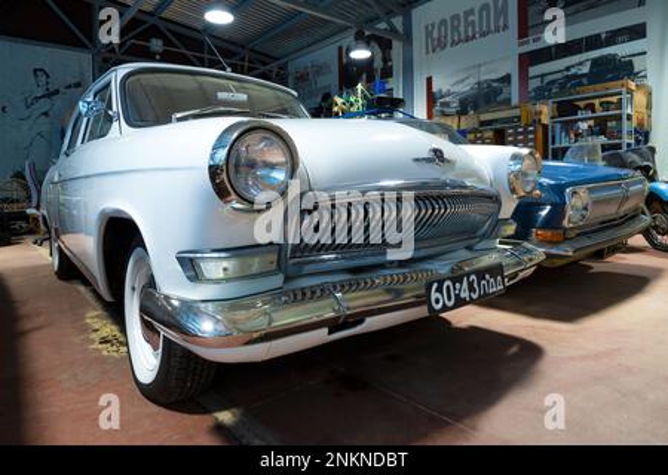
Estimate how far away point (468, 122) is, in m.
8.105
